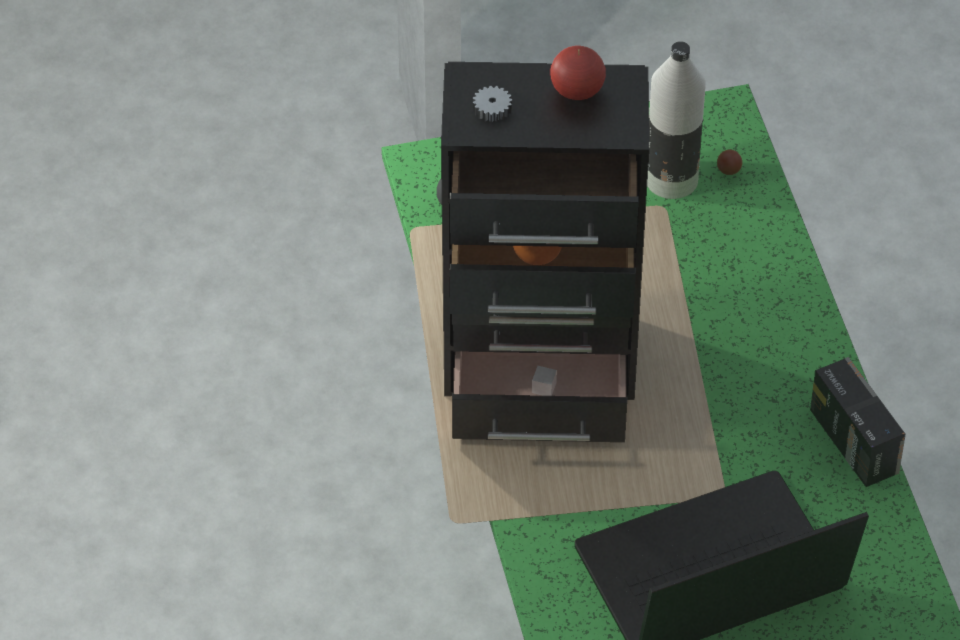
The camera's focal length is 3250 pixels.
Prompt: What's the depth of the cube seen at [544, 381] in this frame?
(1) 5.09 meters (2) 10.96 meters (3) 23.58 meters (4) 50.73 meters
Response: 1

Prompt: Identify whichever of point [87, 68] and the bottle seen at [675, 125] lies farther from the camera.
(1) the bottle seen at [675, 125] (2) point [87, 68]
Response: 2

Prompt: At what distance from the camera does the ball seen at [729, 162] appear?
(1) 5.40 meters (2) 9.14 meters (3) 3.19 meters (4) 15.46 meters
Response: 1

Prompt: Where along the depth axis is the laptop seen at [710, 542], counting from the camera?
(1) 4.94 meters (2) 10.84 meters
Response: 1

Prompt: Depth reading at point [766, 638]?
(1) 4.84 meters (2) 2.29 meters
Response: 1

